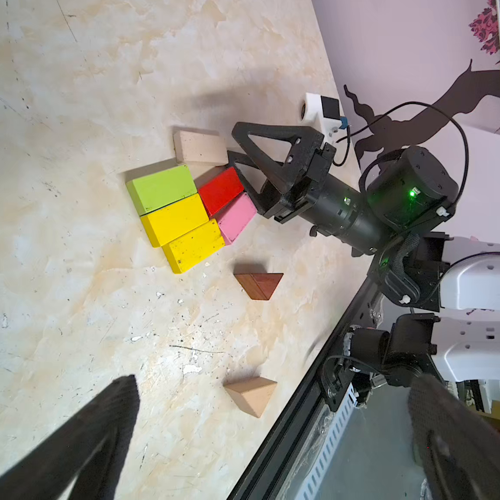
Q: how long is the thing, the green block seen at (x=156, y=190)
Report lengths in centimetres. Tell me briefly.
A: My estimate is 6.1 centimeters.
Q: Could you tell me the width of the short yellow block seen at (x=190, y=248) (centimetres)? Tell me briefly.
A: Roughly 3.0 centimeters.
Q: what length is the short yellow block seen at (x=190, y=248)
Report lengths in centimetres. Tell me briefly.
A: Around 6.1 centimeters long.
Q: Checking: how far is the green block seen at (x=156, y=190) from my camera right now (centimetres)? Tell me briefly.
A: About 26.5 centimeters.
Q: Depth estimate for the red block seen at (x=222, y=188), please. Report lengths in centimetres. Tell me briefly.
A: The camera is 32.4 centimeters from the red block seen at (x=222, y=188).
